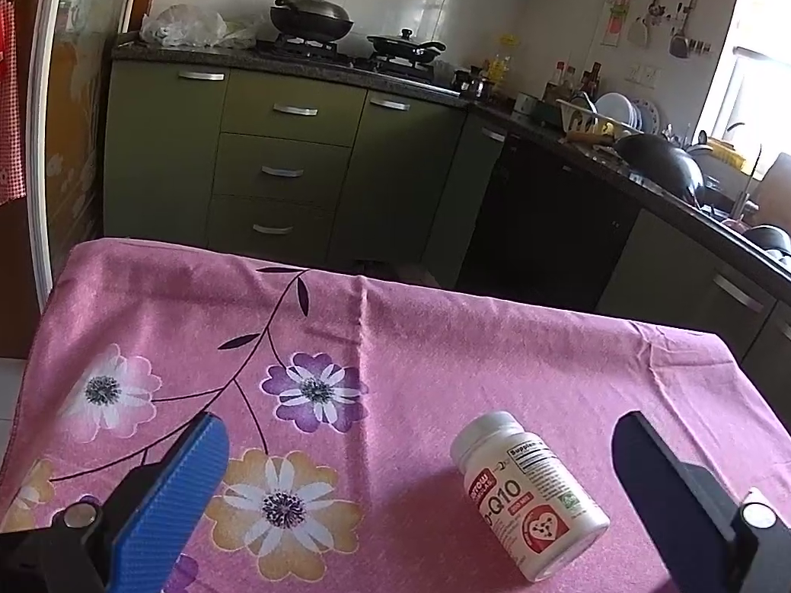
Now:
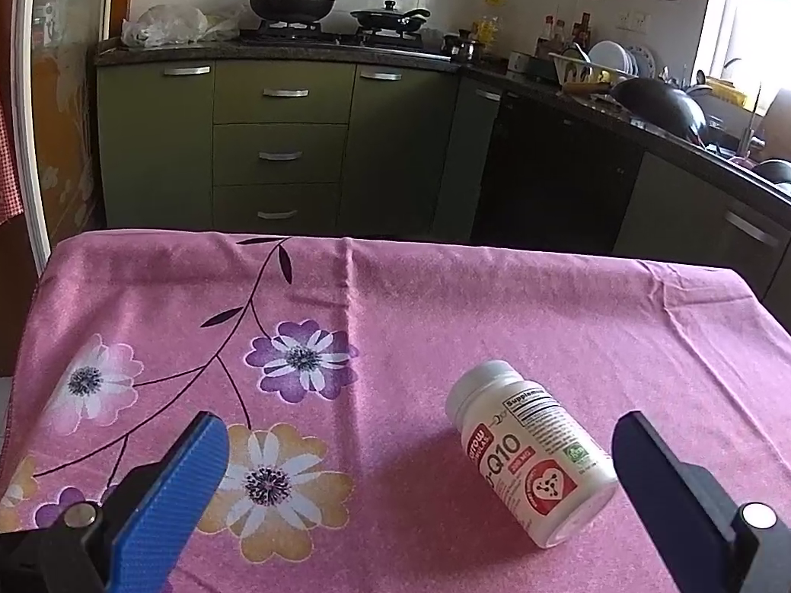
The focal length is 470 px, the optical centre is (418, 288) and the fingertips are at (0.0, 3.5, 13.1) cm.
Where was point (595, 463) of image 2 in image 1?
[585, 511]
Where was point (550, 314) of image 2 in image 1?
[545, 366]
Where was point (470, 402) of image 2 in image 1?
[476, 448]
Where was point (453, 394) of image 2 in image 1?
[459, 439]
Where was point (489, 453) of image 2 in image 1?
[490, 495]
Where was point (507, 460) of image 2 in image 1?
[507, 503]
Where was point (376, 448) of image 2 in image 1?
[384, 482]
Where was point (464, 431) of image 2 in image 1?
[467, 473]
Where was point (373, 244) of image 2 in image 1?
[386, 286]
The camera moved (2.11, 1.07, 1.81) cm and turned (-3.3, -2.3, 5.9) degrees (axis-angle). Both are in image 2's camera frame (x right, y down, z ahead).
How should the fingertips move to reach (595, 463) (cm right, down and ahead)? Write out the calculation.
In image 1: (585, 511)
Lens distortion: too large to triangulate
Depth ≈ 16.2 cm
Right of the camera ≈ 6.8 cm
Down from the camera ≈ 6.7 cm
Offset = (right, down, depth) - fingertips = (6.8, 6.7, 16.2) - (0.0, 3.5, 13.1) = (6.8, 3.2, 3.1) cm
Would closing now pinch that exact spot? no
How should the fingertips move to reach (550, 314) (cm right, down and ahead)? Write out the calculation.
In image 1: (545, 366)
Lens distortion: too large to triangulate
Depth ≈ 33.2 cm
Right of the camera ≈ 9.6 cm
Down from the camera ≈ 1.9 cm
Offset = (right, down, depth) - fingertips = (9.6, 1.9, 33.2) - (0.0, 3.5, 13.1) = (9.6, -1.6, 20.1) cm
Would closing now pinch that exact spot? no
